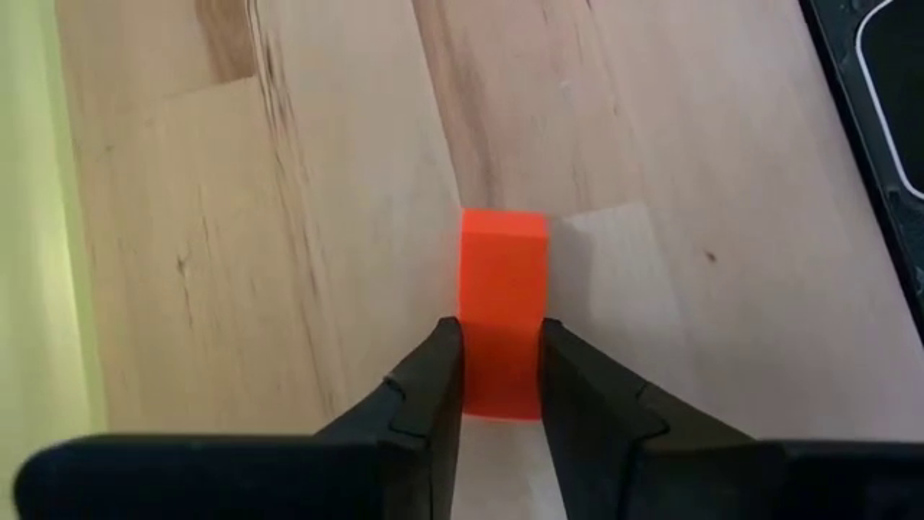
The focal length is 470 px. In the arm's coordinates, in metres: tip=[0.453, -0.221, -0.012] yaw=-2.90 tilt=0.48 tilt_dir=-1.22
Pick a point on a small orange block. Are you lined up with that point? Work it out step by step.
Small orange block: at (503, 282)
Where the gripper would land: (508, 345)
Gap right in the image ≈ -0.001 m
Gap up in the image ≈ 0.014 m
Image right, in the arm's axes = (cos(yaw), sin(yaw)) = (cos(-2.90), sin(-2.90)) = (-0.971, -0.239)
Image up, in the arm's axes = (-sin(yaw), cos(yaw)) = (0.239, -0.971)
Move = gap right × image right + gap up × image up = -0.001 × (-0.971, -0.239) + 0.014 × (0.239, -0.971) = (0.004, -0.013) m
Goal = tip + move = (0.453, -0.221) + (0.004, -0.013) = (0.457, -0.234) m
Length of the move = √(0.004² + (-0.013)²) = 0.014 m
Lined up (within 0.02 m)? 0.014 < 0.02, so yes
